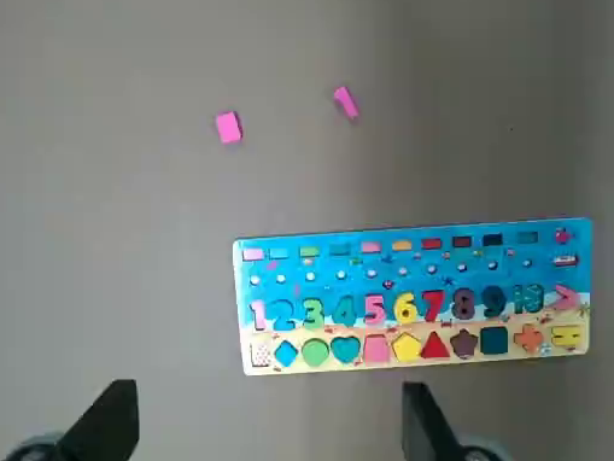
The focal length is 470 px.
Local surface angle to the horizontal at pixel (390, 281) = 1°
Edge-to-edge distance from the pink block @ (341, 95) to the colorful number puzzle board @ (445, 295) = 0.136 m
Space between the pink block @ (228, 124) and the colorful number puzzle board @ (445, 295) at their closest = 0.119 m
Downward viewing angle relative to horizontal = 83°
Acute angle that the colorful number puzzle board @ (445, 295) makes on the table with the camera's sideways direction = 3°
